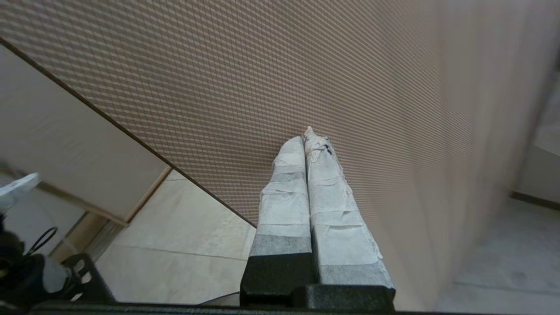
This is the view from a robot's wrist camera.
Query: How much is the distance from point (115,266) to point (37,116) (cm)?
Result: That's roughly 69.6 cm.
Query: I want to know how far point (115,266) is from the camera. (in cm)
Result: Depth: 125.4 cm.
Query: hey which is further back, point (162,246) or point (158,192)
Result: The more distant is point (158,192).
